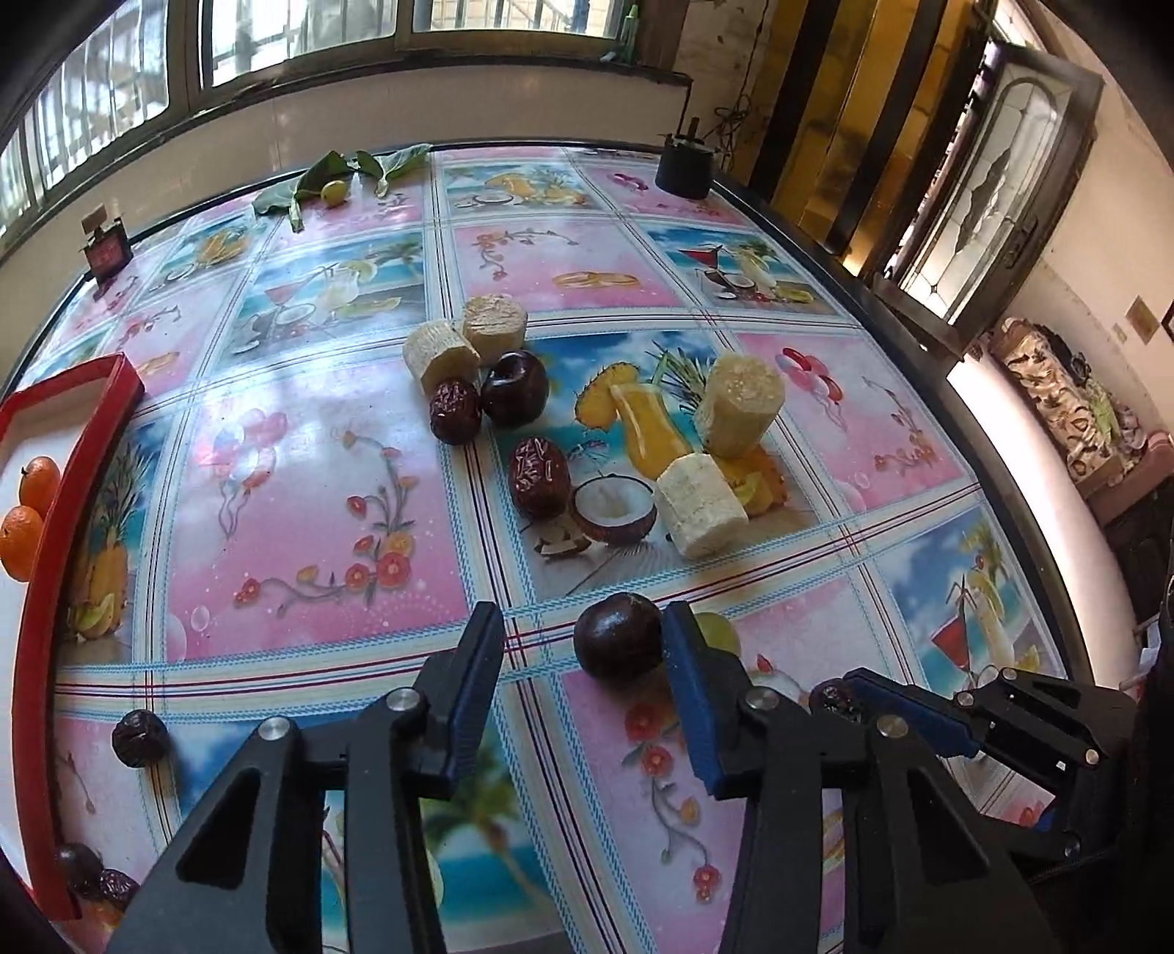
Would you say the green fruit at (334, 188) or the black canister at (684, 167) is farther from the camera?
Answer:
Between the black canister at (684, 167) and the green fruit at (334, 188), the one that lies farther from the camera is the black canister.
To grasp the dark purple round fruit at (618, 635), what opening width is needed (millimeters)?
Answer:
To fit around the dark purple round fruit at (618, 635), the fingers should spread 26 millimeters.
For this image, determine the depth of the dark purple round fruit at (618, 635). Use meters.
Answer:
The estimated depth of the dark purple round fruit at (618, 635) from the camera is 0.115 meters.
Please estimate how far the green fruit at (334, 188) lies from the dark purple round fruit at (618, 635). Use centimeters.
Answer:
In the real scene, the green fruit at (334, 188) and the dark purple round fruit at (618, 635) are separated by 39.4 centimeters, point to point.
